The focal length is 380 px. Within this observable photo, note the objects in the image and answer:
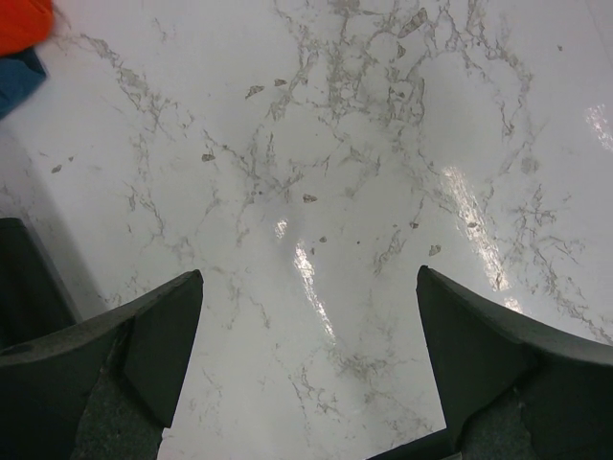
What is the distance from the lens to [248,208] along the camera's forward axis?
0.965 feet

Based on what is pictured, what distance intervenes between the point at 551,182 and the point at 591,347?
0.799 feet

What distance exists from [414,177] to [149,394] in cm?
23.4

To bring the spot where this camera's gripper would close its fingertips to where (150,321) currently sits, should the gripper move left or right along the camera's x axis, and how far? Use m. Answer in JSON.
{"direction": "left", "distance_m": 0.042}

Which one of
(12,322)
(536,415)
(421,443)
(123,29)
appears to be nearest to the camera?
(536,415)

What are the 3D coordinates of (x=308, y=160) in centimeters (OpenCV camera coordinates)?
(-0.2, -5.4, 28.7)

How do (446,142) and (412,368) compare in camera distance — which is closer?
(446,142)

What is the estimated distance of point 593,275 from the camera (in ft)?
0.924

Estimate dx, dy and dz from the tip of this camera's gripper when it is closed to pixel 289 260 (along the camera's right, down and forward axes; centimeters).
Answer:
(-1.6, 0.4, 14.7)

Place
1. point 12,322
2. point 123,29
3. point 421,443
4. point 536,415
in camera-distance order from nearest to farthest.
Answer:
1. point 536,415
2. point 12,322
3. point 123,29
4. point 421,443

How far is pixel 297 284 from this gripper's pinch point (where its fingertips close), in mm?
151

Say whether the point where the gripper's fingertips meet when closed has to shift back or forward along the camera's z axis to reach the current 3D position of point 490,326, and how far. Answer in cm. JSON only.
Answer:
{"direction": "back", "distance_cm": 6.1}

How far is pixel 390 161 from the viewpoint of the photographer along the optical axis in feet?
0.927

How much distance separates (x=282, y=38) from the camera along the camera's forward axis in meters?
0.278

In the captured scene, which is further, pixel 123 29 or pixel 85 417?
pixel 123 29

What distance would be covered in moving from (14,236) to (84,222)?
47 millimetres

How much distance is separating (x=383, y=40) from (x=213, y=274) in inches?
8.69

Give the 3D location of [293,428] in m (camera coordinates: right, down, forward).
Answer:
(-0.015, 0.165, 0.312)

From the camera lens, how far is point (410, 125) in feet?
0.914

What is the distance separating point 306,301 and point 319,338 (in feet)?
0.107

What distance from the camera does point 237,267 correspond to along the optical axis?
0.300 metres

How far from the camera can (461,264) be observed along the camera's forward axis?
28.8cm

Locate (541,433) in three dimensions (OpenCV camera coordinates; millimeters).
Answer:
(43, 38, 70)

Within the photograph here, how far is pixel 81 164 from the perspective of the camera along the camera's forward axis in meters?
0.299

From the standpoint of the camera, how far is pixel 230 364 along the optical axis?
310mm

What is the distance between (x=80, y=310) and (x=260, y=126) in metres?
0.215

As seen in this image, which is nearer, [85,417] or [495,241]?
[85,417]
